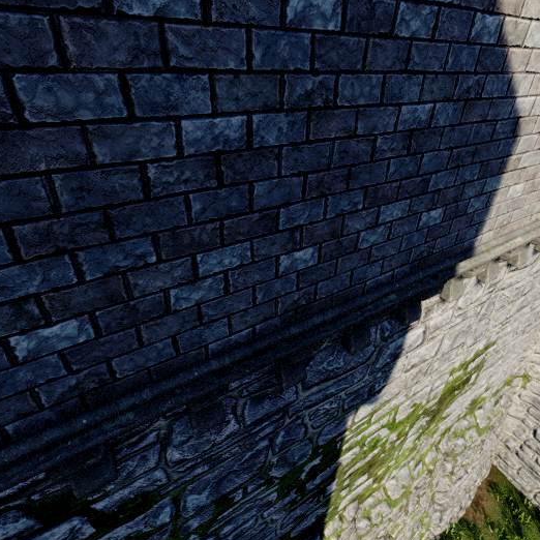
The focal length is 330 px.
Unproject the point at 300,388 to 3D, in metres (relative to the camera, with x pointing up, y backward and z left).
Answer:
(-1.51, -4.37, -0.41)

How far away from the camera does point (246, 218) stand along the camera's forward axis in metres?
2.00

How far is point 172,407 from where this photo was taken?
2635mm

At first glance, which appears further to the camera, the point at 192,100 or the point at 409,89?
the point at 409,89

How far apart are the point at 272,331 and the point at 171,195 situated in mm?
1407

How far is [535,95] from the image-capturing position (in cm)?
284

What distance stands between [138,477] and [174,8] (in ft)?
13.1

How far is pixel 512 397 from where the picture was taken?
12384 millimetres

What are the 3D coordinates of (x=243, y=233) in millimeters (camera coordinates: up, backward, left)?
(232, -2041, 156)

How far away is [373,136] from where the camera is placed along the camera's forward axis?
2144 millimetres

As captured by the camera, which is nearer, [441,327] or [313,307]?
[313,307]

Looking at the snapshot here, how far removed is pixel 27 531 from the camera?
3200 mm

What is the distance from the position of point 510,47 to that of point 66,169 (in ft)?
10.4

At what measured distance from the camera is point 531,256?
6.47 meters

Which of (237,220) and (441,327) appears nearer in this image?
(237,220)

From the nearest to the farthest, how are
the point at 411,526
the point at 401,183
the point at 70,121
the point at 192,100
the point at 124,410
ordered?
the point at 70,121 → the point at 192,100 → the point at 124,410 → the point at 401,183 → the point at 411,526

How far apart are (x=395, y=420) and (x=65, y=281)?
724cm

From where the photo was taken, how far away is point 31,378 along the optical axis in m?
1.87

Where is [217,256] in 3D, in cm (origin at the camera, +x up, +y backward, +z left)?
(9, -204, 31)

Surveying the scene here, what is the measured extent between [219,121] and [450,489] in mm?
14364

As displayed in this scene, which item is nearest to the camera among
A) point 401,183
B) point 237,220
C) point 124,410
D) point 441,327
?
point 237,220

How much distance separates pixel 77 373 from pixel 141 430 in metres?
1.56

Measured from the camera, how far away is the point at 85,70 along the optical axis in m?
1.28
